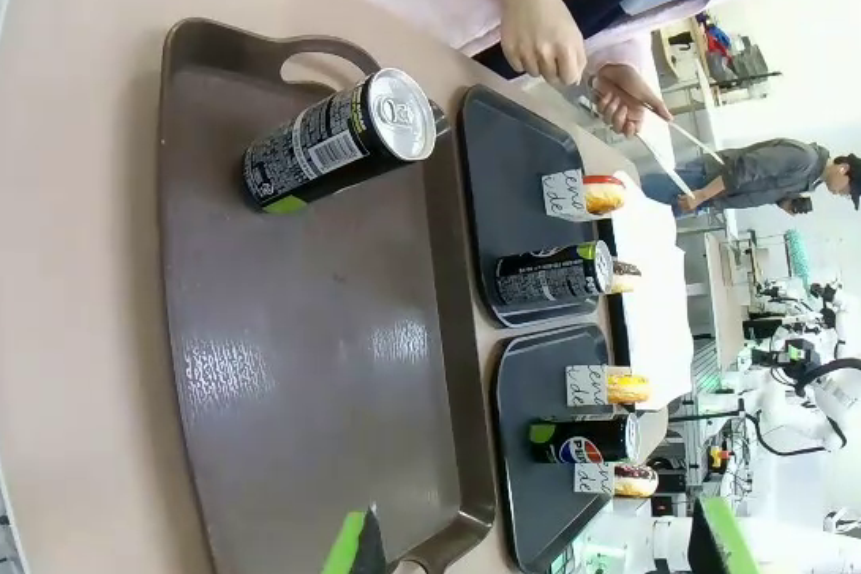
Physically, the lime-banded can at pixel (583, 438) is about 11.8 cm in length.
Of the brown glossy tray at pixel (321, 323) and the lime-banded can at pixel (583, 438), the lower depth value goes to the brown glossy tray.
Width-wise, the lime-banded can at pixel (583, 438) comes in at 4.9 cm.
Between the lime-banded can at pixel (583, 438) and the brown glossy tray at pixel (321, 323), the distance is 31.9 cm.
